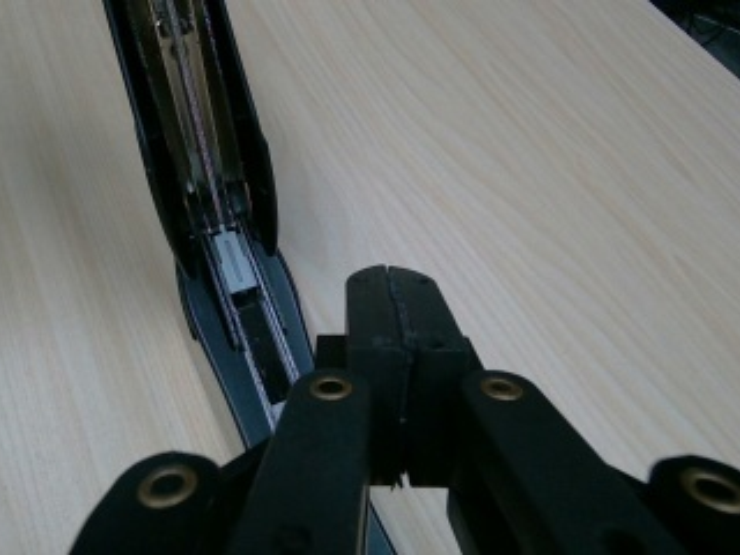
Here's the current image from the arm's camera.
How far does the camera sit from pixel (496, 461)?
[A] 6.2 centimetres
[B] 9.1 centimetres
[A] 6.2 centimetres
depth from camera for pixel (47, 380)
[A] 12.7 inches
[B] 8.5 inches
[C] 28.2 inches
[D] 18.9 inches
[B] 8.5 inches
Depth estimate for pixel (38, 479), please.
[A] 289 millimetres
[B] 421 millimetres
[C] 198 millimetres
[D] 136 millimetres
[C] 198 millimetres
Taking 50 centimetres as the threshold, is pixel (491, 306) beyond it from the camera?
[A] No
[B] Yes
[A] No
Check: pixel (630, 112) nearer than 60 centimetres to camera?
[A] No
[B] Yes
[B] Yes
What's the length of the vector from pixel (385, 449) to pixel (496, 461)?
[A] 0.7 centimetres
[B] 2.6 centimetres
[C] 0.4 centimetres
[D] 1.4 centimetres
[B] 2.6 centimetres
